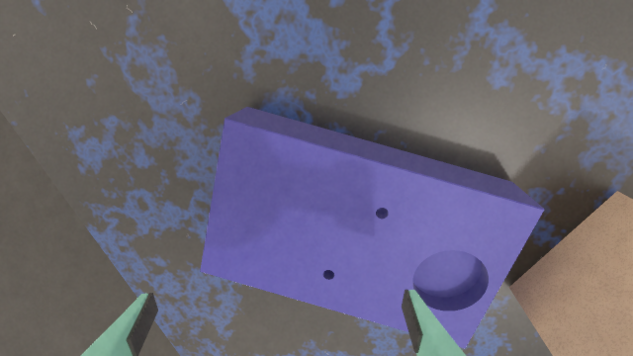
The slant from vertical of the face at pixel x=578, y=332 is 0 degrees.
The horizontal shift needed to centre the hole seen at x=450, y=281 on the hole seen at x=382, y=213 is 5.1 centimetres.
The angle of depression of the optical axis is 69 degrees.
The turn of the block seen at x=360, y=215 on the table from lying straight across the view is 15 degrees.
